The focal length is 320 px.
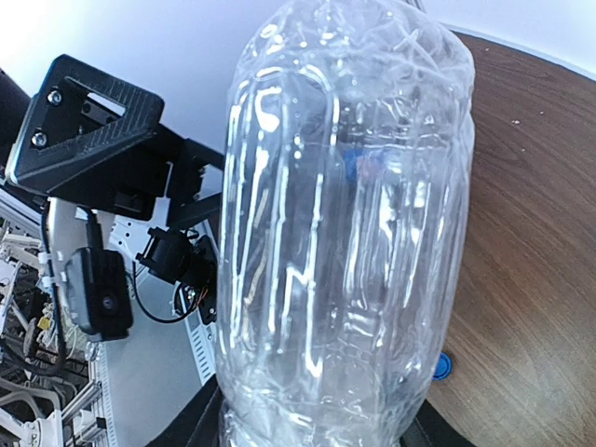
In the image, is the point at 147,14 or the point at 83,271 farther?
the point at 147,14

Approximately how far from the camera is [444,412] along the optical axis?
10.83 inches

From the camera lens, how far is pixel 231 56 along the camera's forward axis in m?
0.56

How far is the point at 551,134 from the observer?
34.3 cm

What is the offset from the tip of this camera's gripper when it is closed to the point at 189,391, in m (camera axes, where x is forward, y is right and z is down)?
(0.380, -0.198, 0.241)

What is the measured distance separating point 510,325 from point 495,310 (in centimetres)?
2.5

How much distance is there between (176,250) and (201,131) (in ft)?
0.90

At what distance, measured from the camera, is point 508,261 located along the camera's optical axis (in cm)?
31.5

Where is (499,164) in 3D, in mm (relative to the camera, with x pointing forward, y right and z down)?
(374, 273, -79)

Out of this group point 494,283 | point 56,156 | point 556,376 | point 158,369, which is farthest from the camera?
point 158,369

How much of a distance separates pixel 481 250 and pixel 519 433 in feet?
0.72

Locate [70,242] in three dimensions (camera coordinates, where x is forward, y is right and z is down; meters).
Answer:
(0.155, -0.141, 0.013)

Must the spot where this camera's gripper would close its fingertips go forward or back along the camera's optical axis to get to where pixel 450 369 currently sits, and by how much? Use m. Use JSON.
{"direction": "forward", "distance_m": 0.200}

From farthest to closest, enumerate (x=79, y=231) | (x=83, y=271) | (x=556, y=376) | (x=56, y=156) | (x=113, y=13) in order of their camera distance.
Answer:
(x=113, y=13) > (x=556, y=376) > (x=79, y=231) > (x=83, y=271) > (x=56, y=156)

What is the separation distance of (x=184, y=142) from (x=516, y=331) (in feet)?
1.21

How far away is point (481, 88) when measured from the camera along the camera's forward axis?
1.472 ft

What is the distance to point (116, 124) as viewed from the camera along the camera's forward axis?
106mm

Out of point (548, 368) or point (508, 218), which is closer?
point (548, 368)

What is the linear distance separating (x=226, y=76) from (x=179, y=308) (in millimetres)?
478

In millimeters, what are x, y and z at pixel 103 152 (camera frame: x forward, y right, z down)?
(108, -80, -28)

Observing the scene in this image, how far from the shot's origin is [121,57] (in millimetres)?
462

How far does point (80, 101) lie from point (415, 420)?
0.18m

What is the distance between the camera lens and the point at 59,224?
150mm

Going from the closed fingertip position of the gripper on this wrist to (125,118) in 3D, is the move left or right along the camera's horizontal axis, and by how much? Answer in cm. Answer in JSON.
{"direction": "left", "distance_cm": 7.1}

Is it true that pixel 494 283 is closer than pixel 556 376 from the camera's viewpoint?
No

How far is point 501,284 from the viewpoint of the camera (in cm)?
30.8

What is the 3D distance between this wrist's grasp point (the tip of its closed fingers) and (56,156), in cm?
13.7
